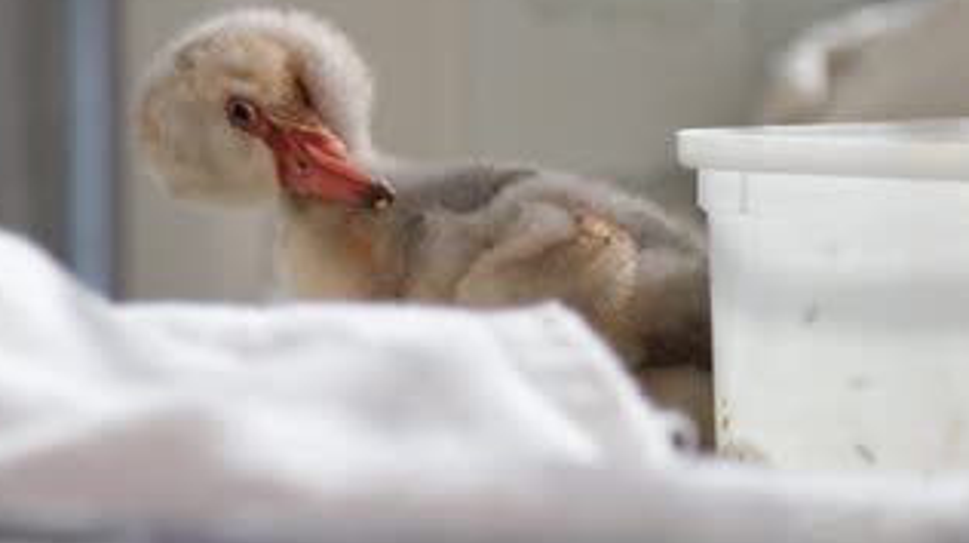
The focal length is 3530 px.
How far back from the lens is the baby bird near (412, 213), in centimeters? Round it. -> 97 centimeters
